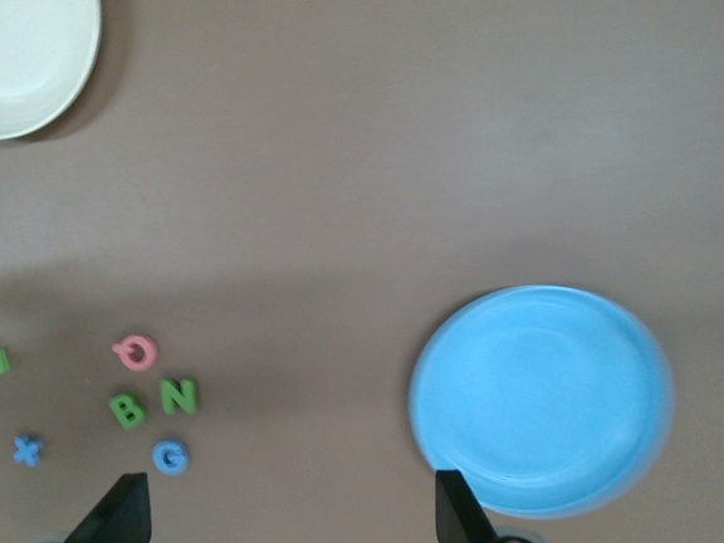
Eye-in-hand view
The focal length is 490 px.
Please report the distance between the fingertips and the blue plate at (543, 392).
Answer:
I estimate 31.6 cm.
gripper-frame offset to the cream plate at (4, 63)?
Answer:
The gripper should go 25.8 cm left, 23.3 cm up and 27.5 cm forward.
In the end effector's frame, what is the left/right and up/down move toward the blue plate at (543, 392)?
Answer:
The alignment correction needed for the blue plate at (543, 392) in the tool frame is 19.9 cm right and 4.4 cm down.
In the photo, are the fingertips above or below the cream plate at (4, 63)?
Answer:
The fingertips appear below the cream plate at (4, 63) in the photo.
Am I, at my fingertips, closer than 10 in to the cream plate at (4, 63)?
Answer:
Nope
